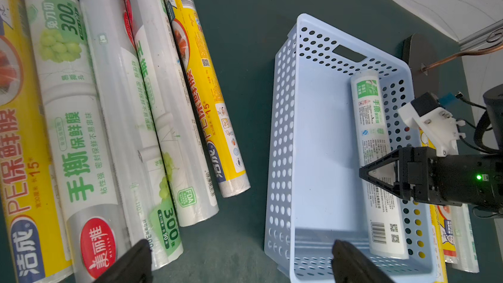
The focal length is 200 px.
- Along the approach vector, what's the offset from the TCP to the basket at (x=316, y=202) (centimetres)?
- approximately 19.1 centimetres
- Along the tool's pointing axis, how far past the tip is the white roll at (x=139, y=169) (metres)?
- approximately 0.109 metres
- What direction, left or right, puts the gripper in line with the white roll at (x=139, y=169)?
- left
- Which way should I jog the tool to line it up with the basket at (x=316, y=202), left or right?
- right
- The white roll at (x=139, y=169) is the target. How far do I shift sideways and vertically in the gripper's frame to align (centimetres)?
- 10.9 centimetres left, then 2.9 centimetres down
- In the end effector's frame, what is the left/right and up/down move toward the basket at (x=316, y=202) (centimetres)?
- 11.8 centimetres right, then 14.6 centimetres down
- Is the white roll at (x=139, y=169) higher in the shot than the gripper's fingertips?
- yes
